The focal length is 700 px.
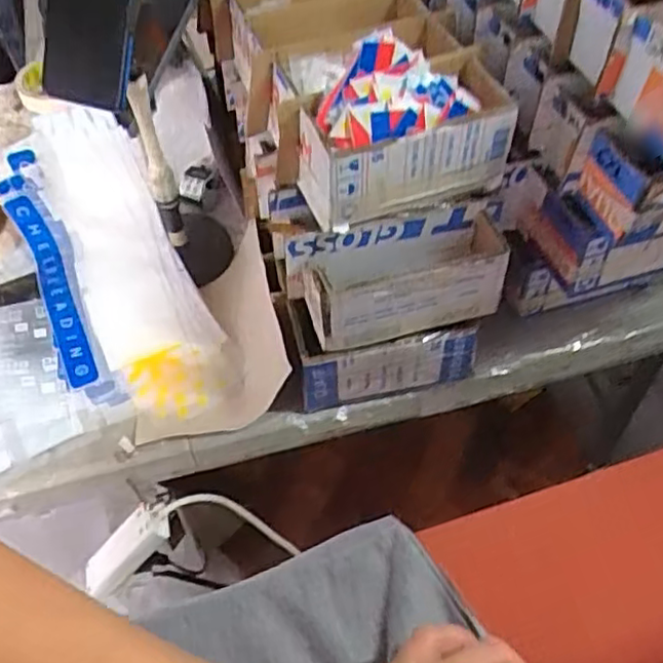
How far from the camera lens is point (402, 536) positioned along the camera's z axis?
16.11 inches

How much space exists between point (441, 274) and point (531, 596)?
0.239 meters

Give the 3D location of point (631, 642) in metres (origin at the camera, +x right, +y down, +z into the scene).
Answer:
(0.161, 0.167, 0.374)

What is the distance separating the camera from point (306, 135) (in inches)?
20.54

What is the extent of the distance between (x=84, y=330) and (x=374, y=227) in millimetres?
334

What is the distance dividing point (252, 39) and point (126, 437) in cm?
36.6

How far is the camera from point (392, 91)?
531 millimetres

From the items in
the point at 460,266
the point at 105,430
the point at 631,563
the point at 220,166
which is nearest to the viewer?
the point at 631,563

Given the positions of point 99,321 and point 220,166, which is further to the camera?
point 220,166

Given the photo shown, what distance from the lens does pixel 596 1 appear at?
491mm

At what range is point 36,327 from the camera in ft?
2.304

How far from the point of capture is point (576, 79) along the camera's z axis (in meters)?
0.550

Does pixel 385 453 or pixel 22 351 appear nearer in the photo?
pixel 22 351

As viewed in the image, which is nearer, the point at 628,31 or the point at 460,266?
the point at 628,31

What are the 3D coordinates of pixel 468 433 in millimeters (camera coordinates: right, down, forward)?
(282, 210, 1435)

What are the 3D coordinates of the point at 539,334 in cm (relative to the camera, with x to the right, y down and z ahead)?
(20.5, 0.3, 68.6)

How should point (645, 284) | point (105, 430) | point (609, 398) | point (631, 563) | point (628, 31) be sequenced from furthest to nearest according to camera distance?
1. point (609, 398)
2. point (645, 284)
3. point (105, 430)
4. point (628, 31)
5. point (631, 563)

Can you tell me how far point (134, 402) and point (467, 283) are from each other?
32.4 cm

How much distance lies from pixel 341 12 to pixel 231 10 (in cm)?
10.5

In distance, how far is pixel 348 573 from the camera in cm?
40.0

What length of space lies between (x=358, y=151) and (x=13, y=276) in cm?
46.3

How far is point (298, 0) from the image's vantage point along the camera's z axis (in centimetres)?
68.4

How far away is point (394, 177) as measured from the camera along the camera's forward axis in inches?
20.47
